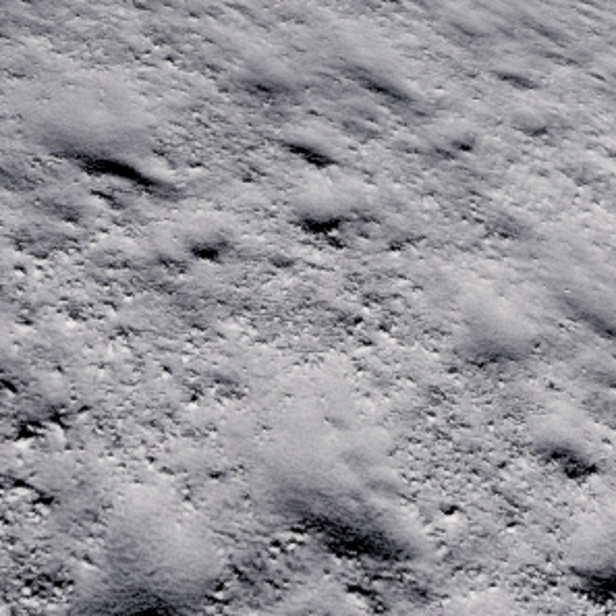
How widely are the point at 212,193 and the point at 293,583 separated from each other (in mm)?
3684

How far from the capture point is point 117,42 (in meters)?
7.51

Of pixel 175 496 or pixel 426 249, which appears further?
pixel 426 249

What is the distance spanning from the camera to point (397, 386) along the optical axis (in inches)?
256

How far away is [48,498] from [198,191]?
10.7ft

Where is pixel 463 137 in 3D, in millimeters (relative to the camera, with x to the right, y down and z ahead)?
(2073, -2330, 8855)

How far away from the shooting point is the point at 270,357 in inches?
242

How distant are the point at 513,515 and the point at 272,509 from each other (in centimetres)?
223

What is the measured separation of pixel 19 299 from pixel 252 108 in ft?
12.0

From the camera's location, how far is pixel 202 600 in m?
5.01

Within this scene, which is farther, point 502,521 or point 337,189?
point 337,189

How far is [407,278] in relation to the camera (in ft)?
23.7

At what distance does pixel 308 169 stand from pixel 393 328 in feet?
6.92

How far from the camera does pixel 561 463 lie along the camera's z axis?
22.2 ft

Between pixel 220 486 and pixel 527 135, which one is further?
pixel 527 135

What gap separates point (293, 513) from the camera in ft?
18.2

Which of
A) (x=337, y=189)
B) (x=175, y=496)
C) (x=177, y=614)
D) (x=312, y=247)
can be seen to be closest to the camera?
(x=177, y=614)

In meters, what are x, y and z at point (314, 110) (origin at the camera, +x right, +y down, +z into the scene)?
(0.06, -2.51, 8.11)

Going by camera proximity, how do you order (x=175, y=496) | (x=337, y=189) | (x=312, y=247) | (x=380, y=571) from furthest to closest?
1. (x=337, y=189)
2. (x=312, y=247)
3. (x=380, y=571)
4. (x=175, y=496)

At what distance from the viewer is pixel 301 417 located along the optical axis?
5973 millimetres

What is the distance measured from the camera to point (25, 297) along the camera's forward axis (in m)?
5.55

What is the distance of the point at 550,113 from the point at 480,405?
526 centimetres

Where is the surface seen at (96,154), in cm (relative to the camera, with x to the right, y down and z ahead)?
(-220, -160, 656)
